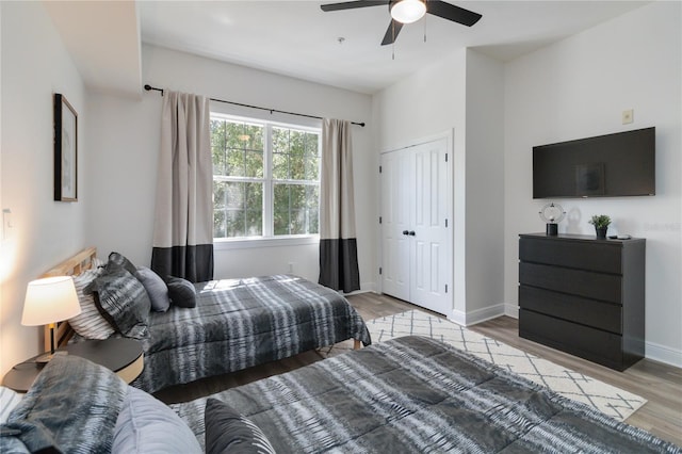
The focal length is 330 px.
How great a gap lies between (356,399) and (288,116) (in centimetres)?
366

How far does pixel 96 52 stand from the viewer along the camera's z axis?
2469 mm

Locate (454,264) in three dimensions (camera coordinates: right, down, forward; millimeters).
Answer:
(1275, 425, 3736)

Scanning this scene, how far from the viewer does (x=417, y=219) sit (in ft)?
13.9

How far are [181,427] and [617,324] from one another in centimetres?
309

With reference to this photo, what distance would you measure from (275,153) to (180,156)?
1153mm

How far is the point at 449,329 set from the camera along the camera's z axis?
3453 millimetres

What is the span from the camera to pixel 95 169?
3252 mm

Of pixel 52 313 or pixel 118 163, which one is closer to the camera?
pixel 52 313

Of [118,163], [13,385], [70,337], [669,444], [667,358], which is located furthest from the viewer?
[118,163]

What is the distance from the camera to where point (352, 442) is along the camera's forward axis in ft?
3.41

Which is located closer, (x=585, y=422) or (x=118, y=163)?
(x=585, y=422)

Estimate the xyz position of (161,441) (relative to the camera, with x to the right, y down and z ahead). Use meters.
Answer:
(-0.42, 0.50, 0.78)

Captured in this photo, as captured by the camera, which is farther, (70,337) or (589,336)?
(589,336)

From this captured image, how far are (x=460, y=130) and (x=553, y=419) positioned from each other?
3051 millimetres

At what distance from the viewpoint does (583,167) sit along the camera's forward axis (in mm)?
3115

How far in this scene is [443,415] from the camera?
1166mm

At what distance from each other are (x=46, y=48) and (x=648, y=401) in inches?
171

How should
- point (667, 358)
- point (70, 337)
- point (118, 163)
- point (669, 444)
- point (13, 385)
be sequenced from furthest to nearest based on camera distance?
point (118, 163), point (667, 358), point (70, 337), point (13, 385), point (669, 444)

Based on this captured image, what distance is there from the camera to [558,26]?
3.12 m

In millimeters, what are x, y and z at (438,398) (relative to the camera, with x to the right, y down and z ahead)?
(375, 657, 1277)

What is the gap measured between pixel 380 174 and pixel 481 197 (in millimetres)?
1547

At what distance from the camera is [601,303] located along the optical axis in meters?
2.67
